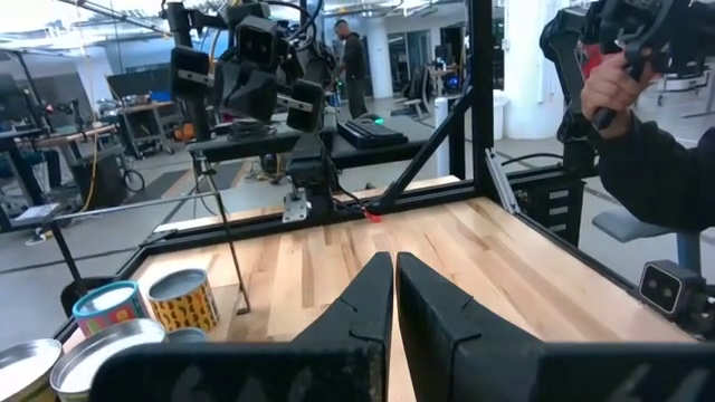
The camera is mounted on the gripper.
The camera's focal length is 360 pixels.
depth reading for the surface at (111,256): 2.770 metres
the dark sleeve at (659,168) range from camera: 0.513 metres
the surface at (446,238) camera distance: 0.639 metres
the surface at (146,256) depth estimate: 0.717 metres
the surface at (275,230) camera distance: 0.753 metres
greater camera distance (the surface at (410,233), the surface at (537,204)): The surface at (537,204)
